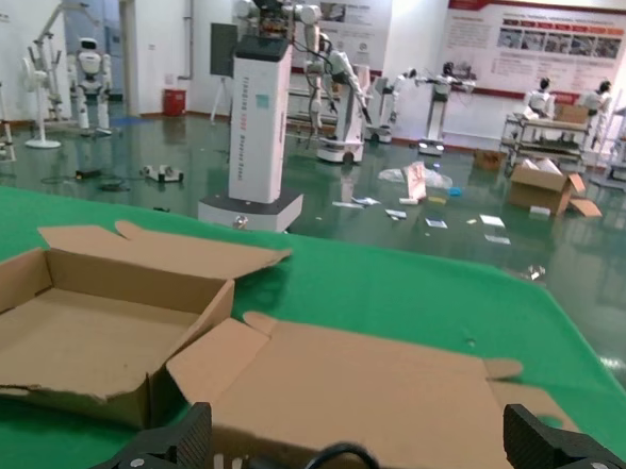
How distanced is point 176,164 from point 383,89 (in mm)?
3636

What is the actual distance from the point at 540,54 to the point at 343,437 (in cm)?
734.6

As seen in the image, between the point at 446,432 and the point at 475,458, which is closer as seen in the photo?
the point at 475,458

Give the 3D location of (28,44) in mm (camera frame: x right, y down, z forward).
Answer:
(-3299, -2208, 4918)

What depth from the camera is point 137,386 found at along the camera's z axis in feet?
1.036

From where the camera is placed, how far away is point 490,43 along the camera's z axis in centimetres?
627.1

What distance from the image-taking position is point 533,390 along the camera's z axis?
41.6 cm

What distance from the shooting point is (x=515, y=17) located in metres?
6.114

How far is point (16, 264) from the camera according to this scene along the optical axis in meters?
0.482

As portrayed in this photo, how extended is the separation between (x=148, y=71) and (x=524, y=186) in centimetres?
548.0

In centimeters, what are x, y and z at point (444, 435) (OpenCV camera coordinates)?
(10.1, 15.5, 31.4)

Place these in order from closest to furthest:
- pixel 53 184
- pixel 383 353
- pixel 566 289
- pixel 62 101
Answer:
1. pixel 383 353
2. pixel 566 289
3. pixel 53 184
4. pixel 62 101

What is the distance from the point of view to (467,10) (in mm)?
6236

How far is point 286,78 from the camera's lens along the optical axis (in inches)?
100.81

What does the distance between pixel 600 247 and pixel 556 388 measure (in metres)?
3.659

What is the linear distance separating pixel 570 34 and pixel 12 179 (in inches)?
284.65

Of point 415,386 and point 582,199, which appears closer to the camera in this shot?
point 415,386

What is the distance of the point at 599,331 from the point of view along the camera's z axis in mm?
2098

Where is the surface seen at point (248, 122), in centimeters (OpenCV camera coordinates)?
(-38.5, -67.0, 252.4)

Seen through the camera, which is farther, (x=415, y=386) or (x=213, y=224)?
(x=213, y=224)

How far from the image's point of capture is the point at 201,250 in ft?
2.128

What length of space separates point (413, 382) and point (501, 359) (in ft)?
0.465

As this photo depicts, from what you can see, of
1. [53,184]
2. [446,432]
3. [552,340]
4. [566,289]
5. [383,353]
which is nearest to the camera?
[446,432]
